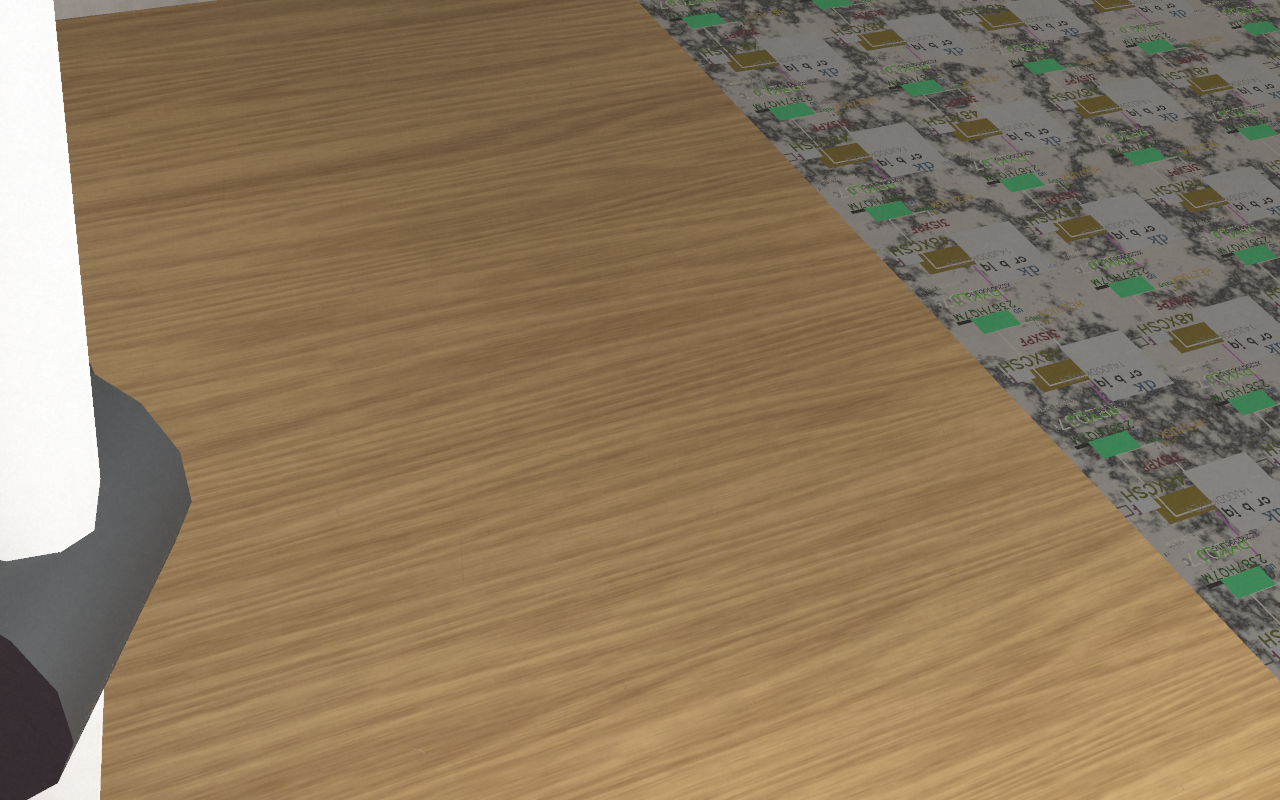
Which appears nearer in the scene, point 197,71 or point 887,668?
point 887,668

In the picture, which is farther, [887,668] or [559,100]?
[559,100]

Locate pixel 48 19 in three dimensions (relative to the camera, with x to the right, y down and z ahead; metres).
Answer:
(-0.098, -0.063, 0.335)

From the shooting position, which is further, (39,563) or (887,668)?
(887,668)

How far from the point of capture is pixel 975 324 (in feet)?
7.096

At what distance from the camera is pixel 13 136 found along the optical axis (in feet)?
1.089

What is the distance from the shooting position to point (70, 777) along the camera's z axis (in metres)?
0.440

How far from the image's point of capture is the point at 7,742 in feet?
1.295

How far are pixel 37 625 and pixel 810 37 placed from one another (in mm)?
2240

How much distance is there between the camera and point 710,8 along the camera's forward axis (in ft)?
8.354

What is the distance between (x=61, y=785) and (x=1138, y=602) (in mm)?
456

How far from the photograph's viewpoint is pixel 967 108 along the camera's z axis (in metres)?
2.489

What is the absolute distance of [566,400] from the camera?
79.1 centimetres

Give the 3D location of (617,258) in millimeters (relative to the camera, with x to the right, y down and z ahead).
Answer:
(-10, -60, 865)

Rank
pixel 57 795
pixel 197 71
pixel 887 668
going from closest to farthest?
1. pixel 57 795
2. pixel 887 668
3. pixel 197 71

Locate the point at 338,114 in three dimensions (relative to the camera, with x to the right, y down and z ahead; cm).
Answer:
(-13.4, -12.7, 90.3)

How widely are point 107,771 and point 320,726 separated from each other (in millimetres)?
68

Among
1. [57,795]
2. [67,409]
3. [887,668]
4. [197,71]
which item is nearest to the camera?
[67,409]

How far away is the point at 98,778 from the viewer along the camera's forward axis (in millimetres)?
465

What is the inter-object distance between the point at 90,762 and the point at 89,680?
59 mm

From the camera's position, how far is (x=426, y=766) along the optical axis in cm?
64.8

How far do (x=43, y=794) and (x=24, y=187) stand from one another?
0.156 metres

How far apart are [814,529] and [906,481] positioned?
0.052 metres
